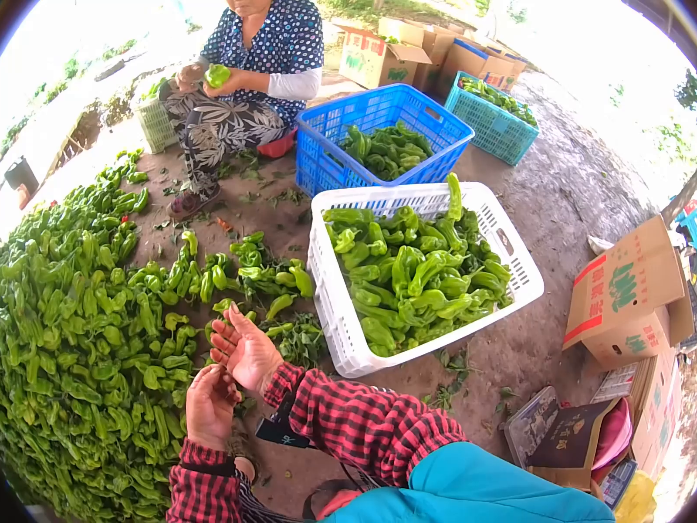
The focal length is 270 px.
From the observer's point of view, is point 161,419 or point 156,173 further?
point 156,173

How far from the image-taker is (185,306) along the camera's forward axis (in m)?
0.774

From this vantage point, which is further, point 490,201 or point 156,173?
point 156,173

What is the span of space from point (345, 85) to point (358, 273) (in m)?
1.513

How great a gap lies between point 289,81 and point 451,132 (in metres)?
0.733

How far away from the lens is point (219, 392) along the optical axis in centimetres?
33.9

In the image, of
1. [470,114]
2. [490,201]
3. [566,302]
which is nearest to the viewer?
[490,201]

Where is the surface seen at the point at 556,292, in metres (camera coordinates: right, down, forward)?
(0.986, 0.146, 0.984)

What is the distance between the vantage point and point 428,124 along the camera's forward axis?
1054mm

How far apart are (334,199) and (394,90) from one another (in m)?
0.746

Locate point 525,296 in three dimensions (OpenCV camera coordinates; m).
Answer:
(0.512, 0.101, 0.647)

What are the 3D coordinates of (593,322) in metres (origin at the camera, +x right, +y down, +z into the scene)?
(0.987, 0.244, 0.717)

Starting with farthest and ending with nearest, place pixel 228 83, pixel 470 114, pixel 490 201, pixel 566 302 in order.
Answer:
pixel 470 114 > pixel 566 302 > pixel 490 201 > pixel 228 83

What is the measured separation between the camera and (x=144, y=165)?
1.006 metres

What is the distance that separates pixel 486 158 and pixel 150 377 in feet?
6.284

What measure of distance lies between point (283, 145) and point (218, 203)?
36.5 cm

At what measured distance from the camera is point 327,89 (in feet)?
4.855

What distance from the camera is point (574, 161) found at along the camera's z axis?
172.3cm

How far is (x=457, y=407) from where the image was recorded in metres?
0.740

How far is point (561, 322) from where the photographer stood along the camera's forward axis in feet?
3.063

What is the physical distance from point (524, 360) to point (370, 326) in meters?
0.754

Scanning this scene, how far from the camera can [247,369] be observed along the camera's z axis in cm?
31.1

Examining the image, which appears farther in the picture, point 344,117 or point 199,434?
point 344,117
